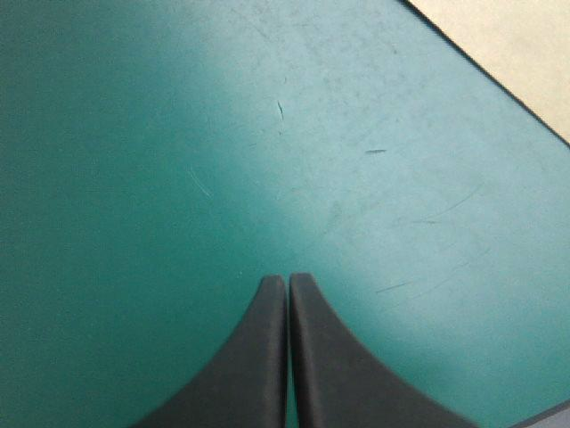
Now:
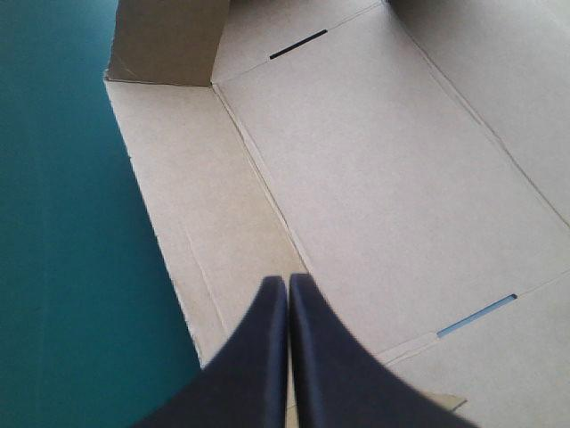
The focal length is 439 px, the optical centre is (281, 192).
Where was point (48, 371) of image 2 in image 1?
out of view
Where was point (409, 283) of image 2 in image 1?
[475, 133]
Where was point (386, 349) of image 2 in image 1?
[434, 226]
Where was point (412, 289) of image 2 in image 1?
[480, 141]
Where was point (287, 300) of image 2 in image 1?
on the gripper
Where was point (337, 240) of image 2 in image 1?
[367, 67]
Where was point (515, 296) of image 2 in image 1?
out of view
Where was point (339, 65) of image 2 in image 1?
out of view
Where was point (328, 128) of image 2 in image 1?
out of view
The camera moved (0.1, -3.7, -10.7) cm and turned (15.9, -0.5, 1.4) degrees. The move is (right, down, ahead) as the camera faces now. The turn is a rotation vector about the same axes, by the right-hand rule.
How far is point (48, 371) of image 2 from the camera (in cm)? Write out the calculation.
Match in image 1: out of view, so can't triangulate
Estimated depth ≈ 32.1 cm
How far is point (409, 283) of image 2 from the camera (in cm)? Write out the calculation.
Match in image 1: (475, 133)
Lens distortion: small
Without the rotation = (475, 133) rotated by (-15.9, 0.5, -1.4) degrees = (480, 251)
Disparity in x = 480 - 409 = 71 px
Pixels from centre = 480 - 281 = 199 px
Depth = (focal length · move right - pixels from centre · move ahead) / disparity = (439 · 0.1 - 199 · (-10.7)) / 71 = (43.9 - (-2129.3)) / 71 = 2173.2 / 71 = 30.6 cm
